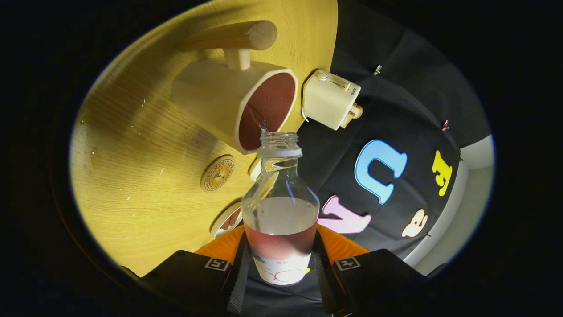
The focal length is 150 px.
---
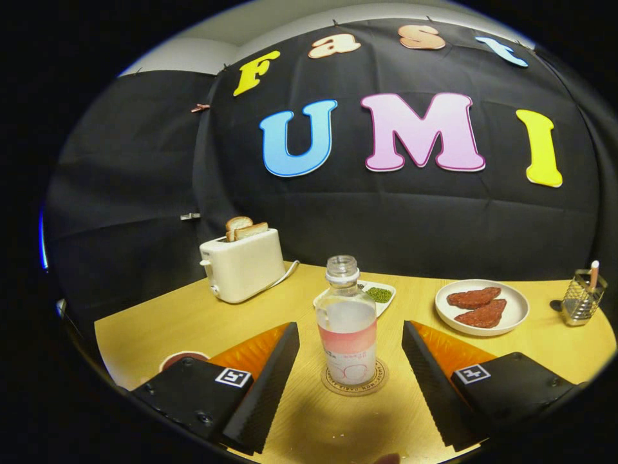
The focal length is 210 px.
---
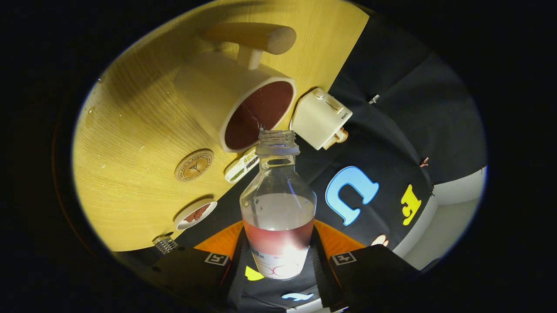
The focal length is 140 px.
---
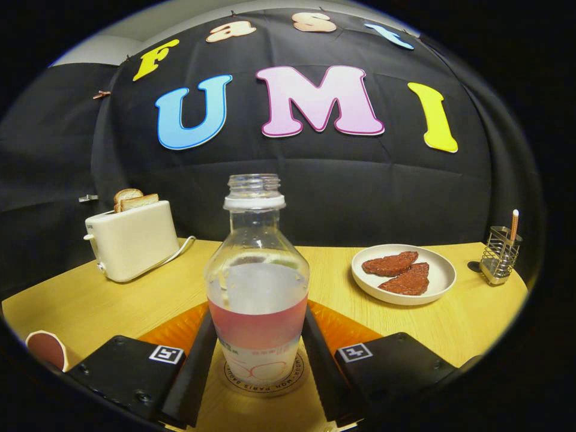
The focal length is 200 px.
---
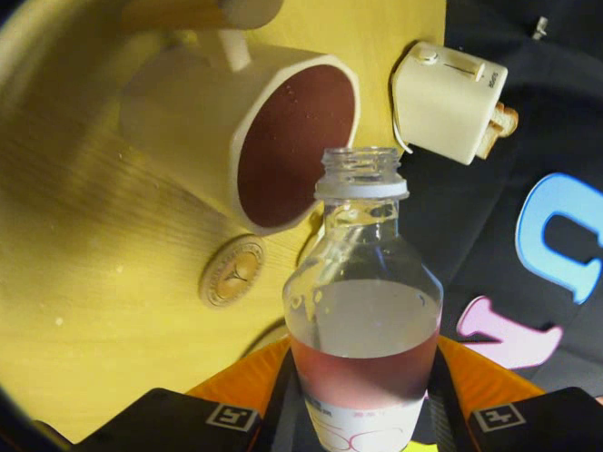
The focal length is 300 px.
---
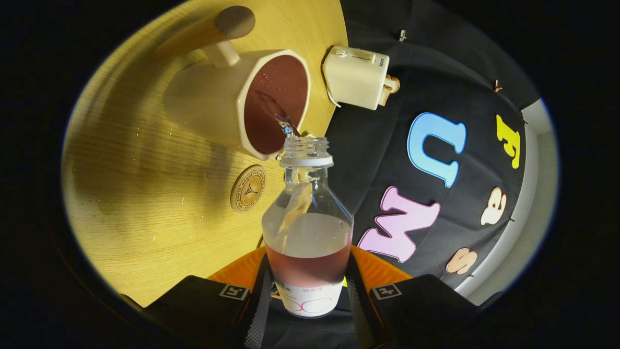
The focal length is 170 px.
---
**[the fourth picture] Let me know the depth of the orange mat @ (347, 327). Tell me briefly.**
9.5 centimetres or so.

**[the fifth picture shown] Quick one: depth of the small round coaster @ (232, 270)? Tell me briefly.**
Maybe 27.5 centimetres.

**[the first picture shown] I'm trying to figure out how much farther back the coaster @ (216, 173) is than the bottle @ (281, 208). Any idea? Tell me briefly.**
About 16.4 centimetres further away.

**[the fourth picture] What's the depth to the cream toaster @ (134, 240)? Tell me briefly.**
Close to 31.5 centimetres.

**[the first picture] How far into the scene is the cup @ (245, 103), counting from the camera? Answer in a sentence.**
It's about 6.7 centimetres away.

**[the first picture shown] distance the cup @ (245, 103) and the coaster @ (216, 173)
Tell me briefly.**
Roughly 21.8 centimetres in a straight line.

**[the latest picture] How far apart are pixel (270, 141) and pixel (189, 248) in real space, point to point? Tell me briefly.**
Around 20.8 centimetres.

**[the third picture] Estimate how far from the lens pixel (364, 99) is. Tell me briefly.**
Roughly 78.9 centimetres.

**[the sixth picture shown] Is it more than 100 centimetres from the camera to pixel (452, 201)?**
Nope

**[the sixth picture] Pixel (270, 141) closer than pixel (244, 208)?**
Yep

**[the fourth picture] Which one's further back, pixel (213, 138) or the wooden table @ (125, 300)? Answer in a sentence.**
It would be pixel (213, 138).

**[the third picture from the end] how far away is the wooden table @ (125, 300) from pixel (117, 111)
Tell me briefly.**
Somewhere around 98.6 centimetres.

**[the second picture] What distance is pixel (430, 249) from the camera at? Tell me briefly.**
Roughly 48.8 centimetres from the viewpoint.

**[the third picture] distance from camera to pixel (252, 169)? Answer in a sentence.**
The depth is 64.0 centimetres.

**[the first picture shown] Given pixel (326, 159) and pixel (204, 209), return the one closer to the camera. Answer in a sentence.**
Pixel (204, 209) is nearer.

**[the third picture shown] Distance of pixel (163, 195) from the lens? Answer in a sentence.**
The depth is 20.0 centimetres.

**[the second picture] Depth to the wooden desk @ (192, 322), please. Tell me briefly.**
Roughly 40.4 centimetres from the viewpoint.

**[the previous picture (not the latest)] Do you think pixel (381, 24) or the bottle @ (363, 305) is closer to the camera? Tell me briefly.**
the bottle @ (363, 305)

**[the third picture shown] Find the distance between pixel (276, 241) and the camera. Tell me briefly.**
About 8.8 centimetres from the camera.

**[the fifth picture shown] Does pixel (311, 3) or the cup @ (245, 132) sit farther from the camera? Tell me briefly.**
pixel (311, 3)

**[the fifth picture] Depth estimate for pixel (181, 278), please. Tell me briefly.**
Approximately 23.4 centimetres.

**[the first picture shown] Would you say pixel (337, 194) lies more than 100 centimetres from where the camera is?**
Nope

